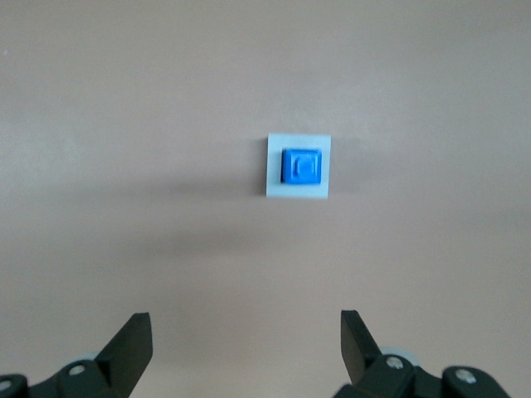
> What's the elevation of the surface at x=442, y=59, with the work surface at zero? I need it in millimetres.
Its height is 0 millimeters.
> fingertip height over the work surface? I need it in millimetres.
The tips are 401 millimeters up.
